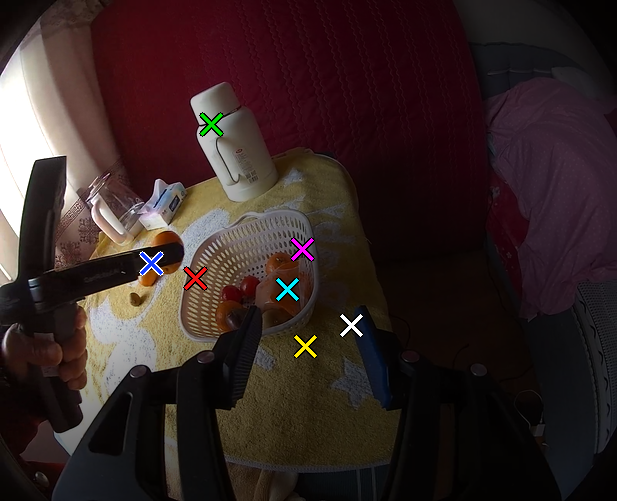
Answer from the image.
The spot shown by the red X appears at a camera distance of 282 millimetres.
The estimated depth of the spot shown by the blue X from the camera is 158 millimetres.
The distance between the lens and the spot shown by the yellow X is 249 millimetres.
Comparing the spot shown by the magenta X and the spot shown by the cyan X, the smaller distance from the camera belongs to the spot shown by the cyan X.
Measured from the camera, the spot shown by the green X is 362 millimetres away.
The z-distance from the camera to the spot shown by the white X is 255 millimetres.
